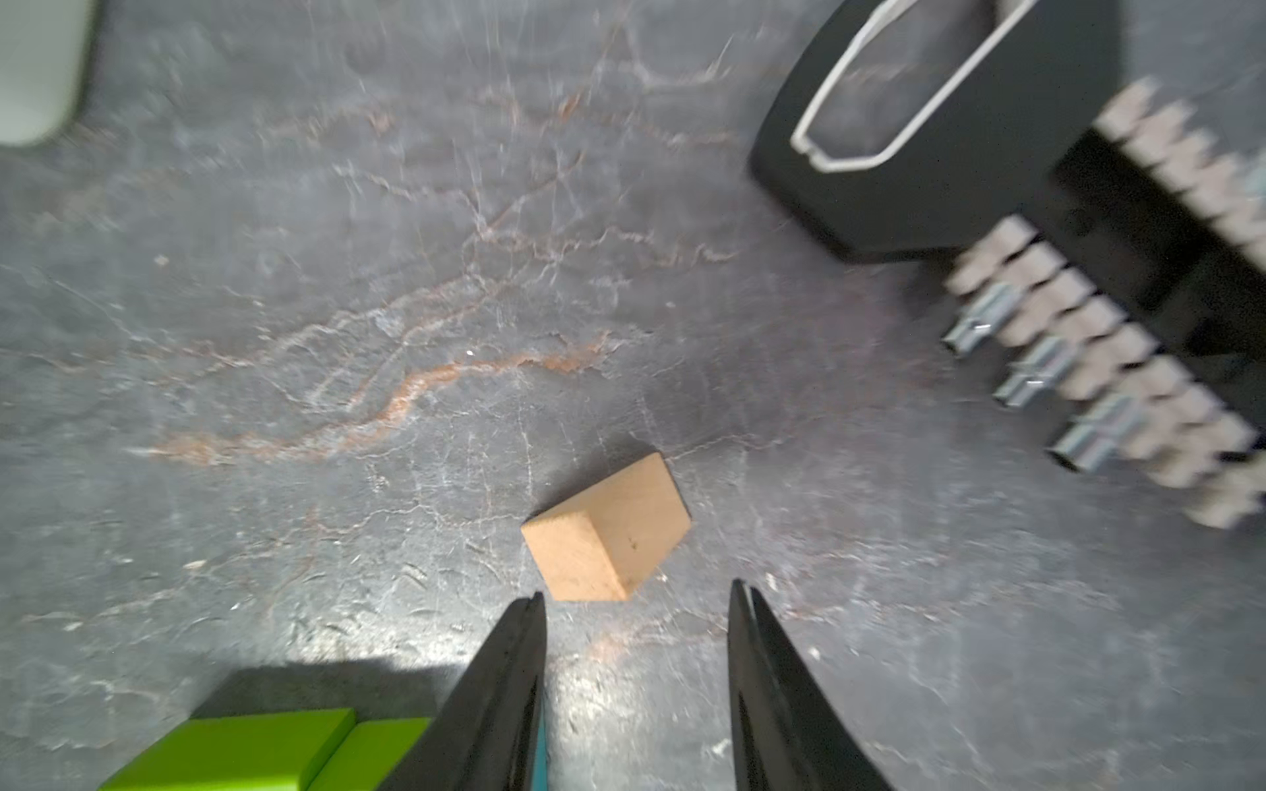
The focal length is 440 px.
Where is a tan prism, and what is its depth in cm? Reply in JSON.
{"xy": [609, 530], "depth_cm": 13.5}
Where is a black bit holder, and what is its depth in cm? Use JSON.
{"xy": [958, 137], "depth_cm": 14.9}
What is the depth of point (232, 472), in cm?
16.1
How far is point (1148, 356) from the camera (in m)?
0.14
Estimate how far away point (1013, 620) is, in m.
0.17
